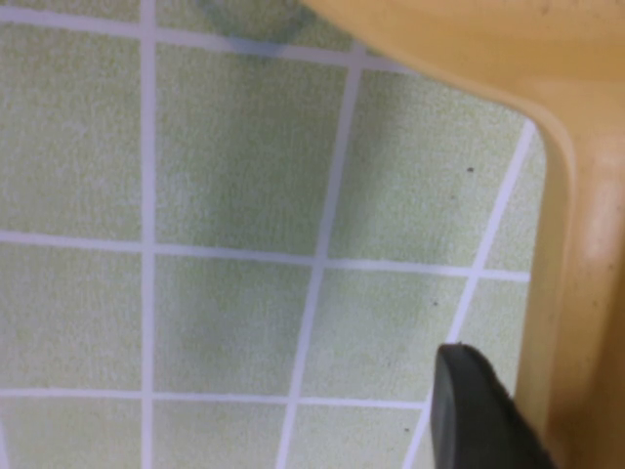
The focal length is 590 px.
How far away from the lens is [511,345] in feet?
0.511
